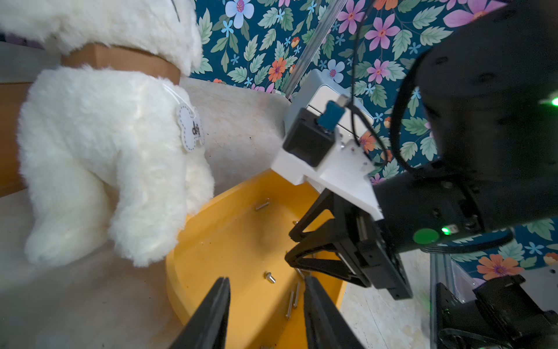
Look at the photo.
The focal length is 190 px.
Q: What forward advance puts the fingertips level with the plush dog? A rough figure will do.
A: about 7 centimeters
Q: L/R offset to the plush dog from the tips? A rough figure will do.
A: left 12 centimeters
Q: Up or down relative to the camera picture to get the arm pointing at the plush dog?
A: up
